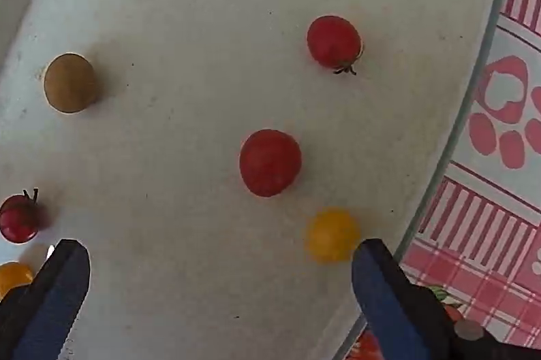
> Which way, left or right, should the view swing so the shot moves off the yellow tomato @ column 8, row 275 and onto the yellow fruit @ column 333, row 236?
right
> If the gripper is at the image centre, which way, right or left, must it move in the image to reach the yellow tomato @ column 8, row 275?
left
